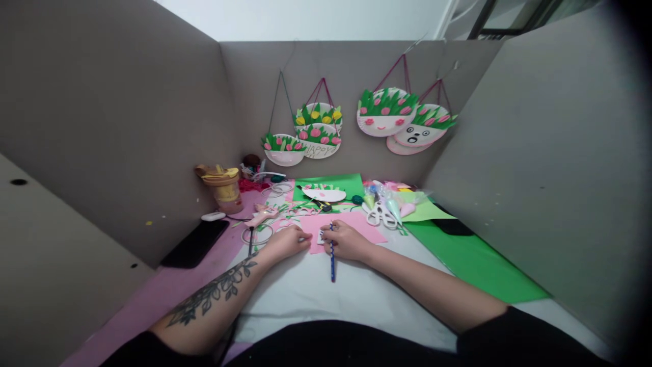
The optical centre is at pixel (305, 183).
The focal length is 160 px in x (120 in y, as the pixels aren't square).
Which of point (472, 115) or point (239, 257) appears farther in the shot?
point (472, 115)

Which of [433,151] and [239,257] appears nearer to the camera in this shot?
[239,257]

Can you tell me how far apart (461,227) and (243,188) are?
75.1cm

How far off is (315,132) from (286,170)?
25.6 centimetres

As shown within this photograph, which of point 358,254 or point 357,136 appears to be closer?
point 358,254

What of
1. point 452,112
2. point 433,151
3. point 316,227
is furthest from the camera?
point 433,151

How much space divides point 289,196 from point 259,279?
1.209 feet

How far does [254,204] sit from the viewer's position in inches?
22.18

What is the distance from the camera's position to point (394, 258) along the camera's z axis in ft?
1.04

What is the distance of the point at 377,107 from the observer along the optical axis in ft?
1.71

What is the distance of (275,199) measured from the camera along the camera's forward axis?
59.7 centimetres

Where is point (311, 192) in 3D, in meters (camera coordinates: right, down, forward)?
(0.023, 0.043, 0.599)

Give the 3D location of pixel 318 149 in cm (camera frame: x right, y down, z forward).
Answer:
(5.1, -17.8, 63.2)

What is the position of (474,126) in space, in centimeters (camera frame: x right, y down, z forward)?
(52.4, -23.5, 49.5)

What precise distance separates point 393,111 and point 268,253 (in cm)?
64.0

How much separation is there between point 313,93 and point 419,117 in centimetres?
37.2

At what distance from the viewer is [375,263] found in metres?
0.32

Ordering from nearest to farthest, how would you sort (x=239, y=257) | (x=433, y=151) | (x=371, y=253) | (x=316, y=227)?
(x=371, y=253)
(x=239, y=257)
(x=316, y=227)
(x=433, y=151)

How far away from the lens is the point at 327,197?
58.4 centimetres

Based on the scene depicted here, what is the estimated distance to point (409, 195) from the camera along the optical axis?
601mm

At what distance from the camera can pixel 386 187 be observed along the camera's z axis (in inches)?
24.31

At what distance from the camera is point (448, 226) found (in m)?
0.48

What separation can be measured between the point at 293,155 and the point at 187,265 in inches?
21.10
